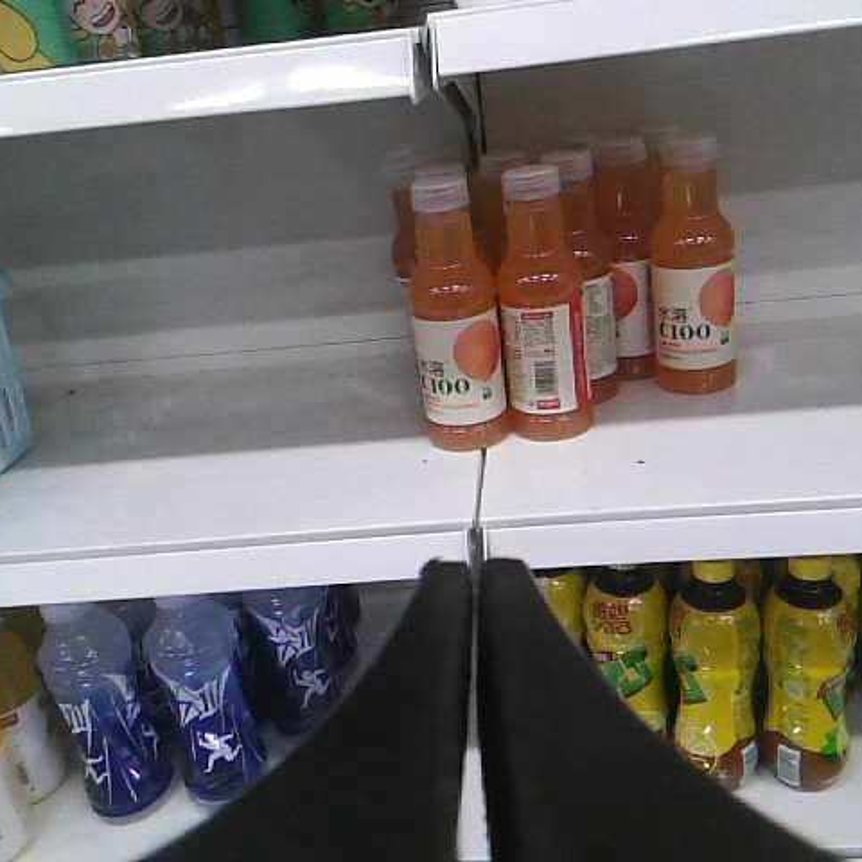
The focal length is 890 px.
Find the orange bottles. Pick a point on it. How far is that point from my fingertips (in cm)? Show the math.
Where the fingertips would meet: at (470, 627), depth: about 12.0 cm
Orange bottles: at (519, 297), depth: about 63.1 cm
Ahead = object depth - fingertip depth = 63.1 - 12.0 = 51.1 cm
Right of the fingertips: about 3.5 cm
Down from the fingertips: about -10.6 cm
Distance = sqrt(ahead^2 + right^2 + down^2) = sqrt(51.1^2 + 3.5^2 + (-10.6)^2) = 52.3 cm
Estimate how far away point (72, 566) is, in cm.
59.3
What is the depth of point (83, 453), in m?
0.748
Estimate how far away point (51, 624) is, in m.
0.716
